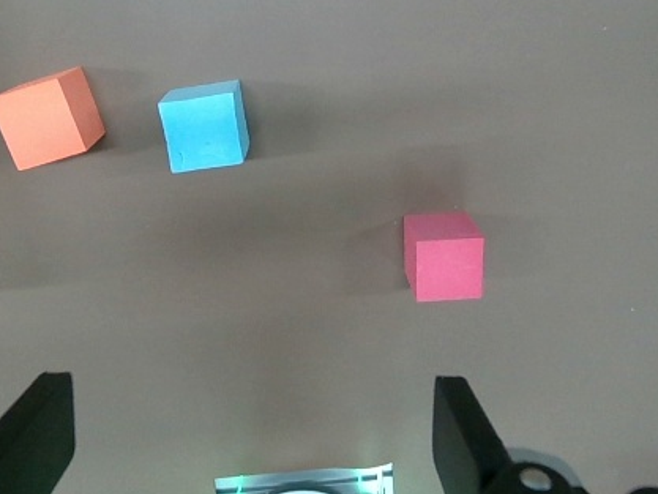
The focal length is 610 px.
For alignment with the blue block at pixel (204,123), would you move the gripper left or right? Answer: left
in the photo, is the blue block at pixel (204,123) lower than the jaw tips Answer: no
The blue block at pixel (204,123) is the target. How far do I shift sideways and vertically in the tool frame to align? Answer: 2.5 in left / 2.4 in up
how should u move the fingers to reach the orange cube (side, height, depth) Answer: 7.2 in left / 2.6 in up / 12.7 in forward
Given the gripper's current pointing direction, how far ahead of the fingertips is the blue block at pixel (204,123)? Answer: 12.9 in
